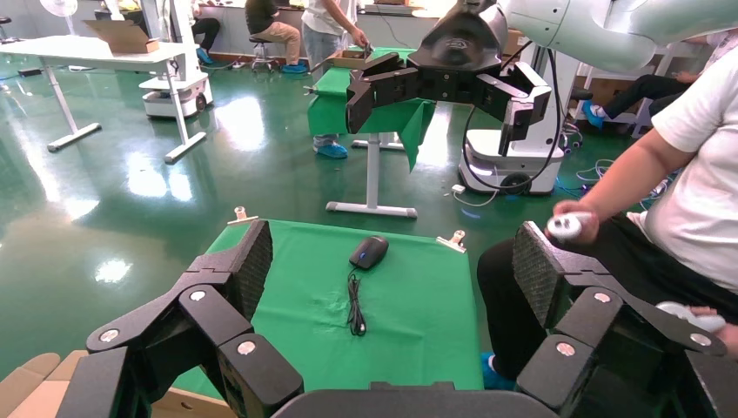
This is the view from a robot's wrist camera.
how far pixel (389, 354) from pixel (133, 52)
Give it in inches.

98.0 in

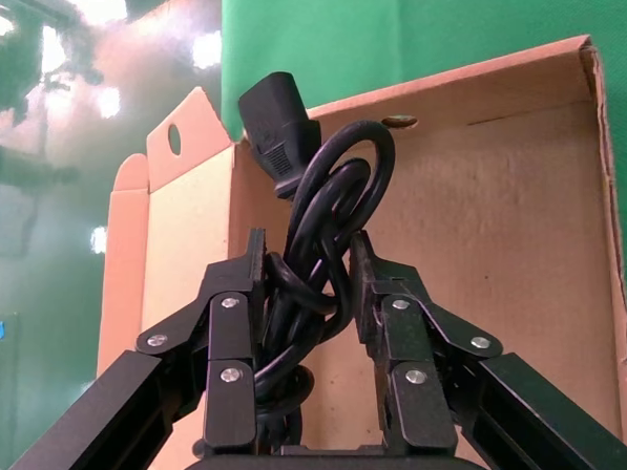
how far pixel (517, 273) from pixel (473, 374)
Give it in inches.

5.3 in

